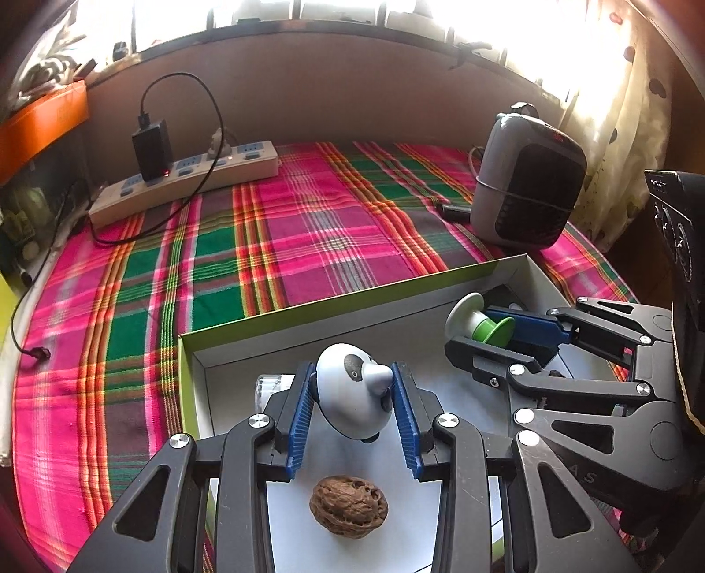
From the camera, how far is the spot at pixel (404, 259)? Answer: Estimated at 8 inches.
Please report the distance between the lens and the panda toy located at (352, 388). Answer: That's 4 inches.
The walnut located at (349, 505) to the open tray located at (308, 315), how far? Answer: I'd say 4 inches.
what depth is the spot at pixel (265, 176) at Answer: It's roughly 11 inches from the lens.
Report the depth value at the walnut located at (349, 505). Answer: It's about 3 inches away.
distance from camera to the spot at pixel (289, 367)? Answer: It's roughly 6 inches from the lens.
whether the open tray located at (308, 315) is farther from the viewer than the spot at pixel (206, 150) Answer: nope
